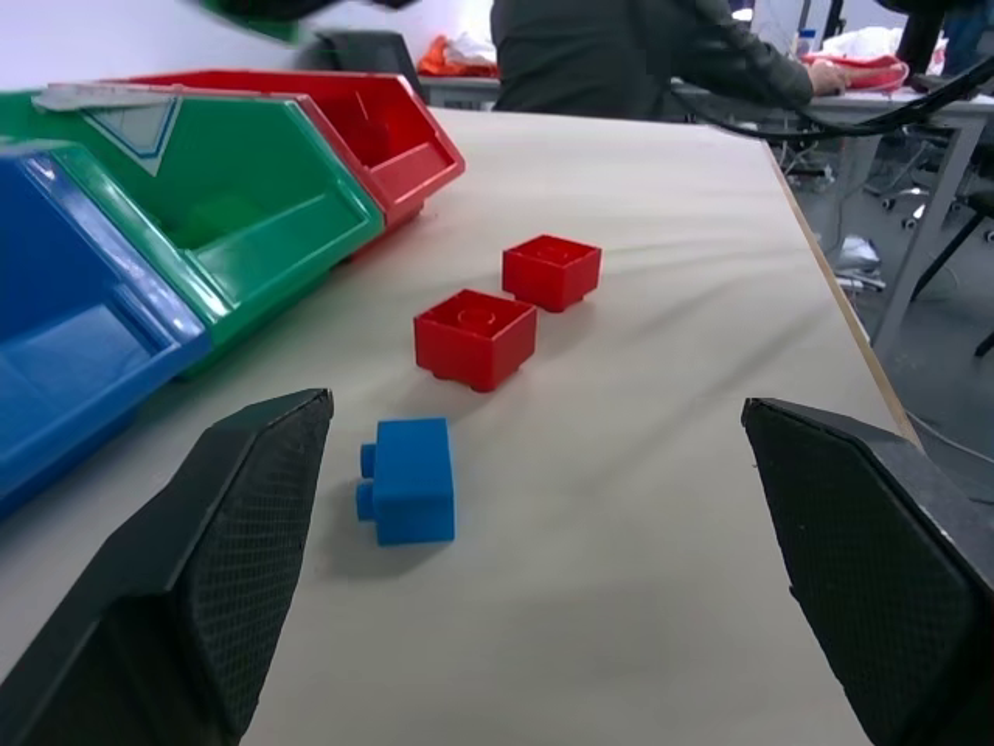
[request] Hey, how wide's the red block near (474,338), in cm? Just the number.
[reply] 4.3
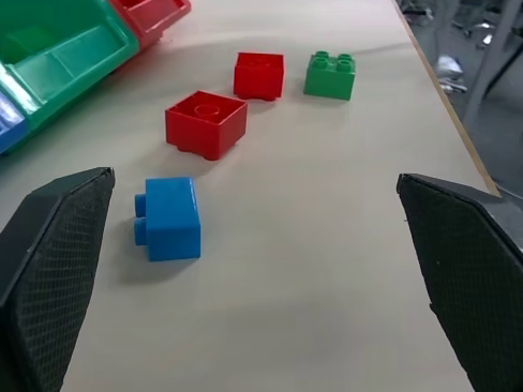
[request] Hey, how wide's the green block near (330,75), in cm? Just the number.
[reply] 3.2
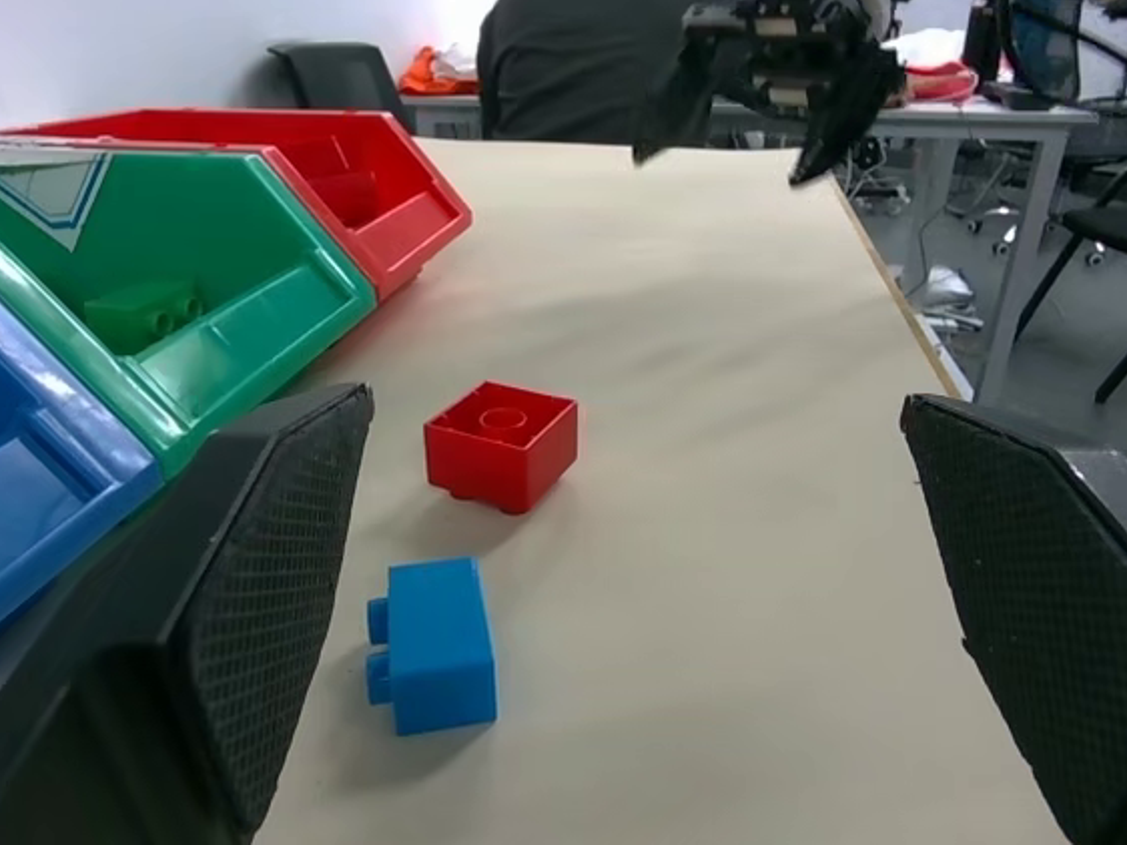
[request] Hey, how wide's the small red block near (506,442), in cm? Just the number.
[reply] 4.3
